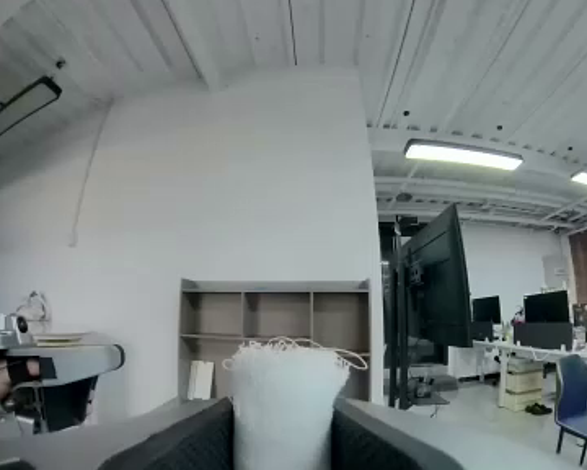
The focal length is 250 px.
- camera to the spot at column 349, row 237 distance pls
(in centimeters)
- ~125.3 cm
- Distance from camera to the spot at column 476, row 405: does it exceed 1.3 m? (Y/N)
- Y
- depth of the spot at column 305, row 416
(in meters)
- ~0.084 m
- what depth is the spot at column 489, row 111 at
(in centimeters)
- ~190.6 cm
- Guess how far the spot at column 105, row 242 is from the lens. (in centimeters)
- ~135.1 cm
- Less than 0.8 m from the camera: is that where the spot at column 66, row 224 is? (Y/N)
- N
